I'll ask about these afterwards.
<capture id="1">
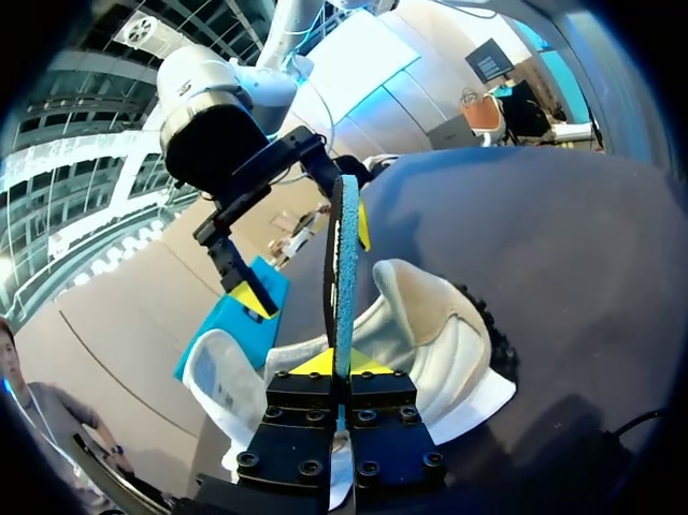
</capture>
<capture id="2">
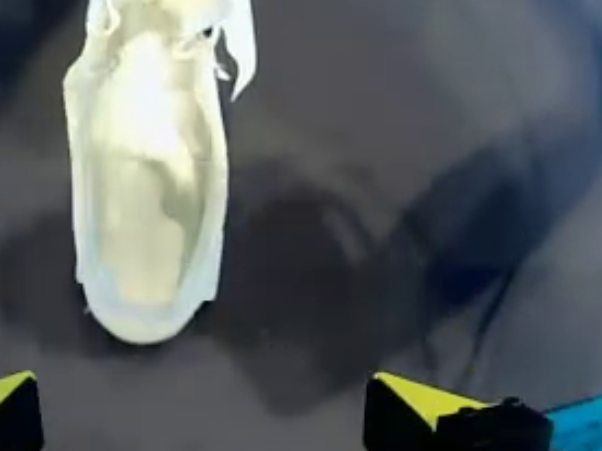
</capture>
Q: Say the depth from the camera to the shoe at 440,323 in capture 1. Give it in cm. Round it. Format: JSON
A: {"estimate_cm": 11}
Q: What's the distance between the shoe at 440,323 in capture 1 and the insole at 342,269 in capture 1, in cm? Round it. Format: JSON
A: {"estimate_cm": 6}
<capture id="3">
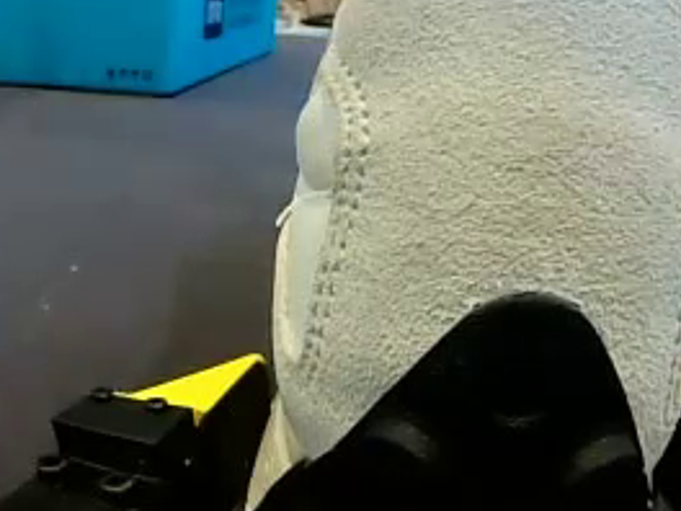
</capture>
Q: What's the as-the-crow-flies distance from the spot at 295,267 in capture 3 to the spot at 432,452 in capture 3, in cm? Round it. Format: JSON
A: {"estimate_cm": 4}
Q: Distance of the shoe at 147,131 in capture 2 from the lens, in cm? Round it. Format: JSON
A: {"estimate_cm": 20}
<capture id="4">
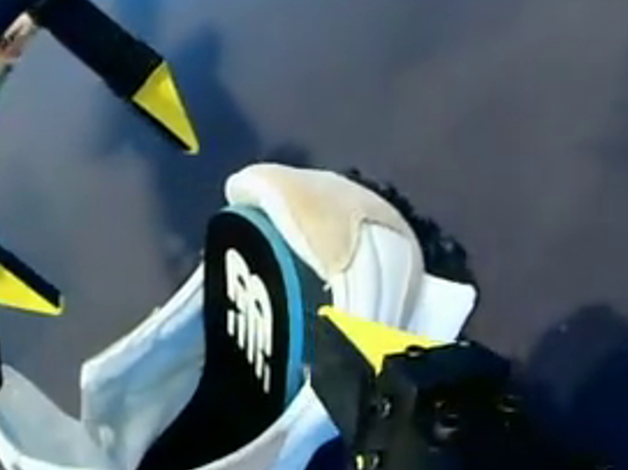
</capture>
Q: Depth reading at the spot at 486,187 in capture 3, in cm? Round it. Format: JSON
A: {"estimate_cm": 7}
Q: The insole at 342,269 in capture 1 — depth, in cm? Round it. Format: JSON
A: {"estimate_cm": 8}
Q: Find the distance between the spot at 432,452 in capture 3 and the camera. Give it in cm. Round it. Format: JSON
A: {"estimate_cm": 7}
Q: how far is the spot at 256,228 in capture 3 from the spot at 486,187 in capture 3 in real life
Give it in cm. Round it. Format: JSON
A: {"estimate_cm": 18}
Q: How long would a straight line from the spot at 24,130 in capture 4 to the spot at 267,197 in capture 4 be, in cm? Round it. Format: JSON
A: {"estimate_cm": 64}
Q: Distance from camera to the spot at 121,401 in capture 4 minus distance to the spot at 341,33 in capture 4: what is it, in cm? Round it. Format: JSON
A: {"estimate_cm": -14}
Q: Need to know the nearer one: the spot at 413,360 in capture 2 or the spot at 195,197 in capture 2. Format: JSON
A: {"estimate": "spot at 195,197 in capture 2"}
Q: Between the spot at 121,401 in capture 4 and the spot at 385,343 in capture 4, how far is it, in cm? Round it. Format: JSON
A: {"estimate_cm": 15}
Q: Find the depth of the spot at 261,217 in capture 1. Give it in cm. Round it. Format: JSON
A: {"estimate_cm": 243}
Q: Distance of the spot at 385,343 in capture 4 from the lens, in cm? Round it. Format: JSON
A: {"estimate_cm": 10}
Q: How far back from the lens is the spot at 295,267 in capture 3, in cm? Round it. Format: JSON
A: {"estimate_cm": 9}
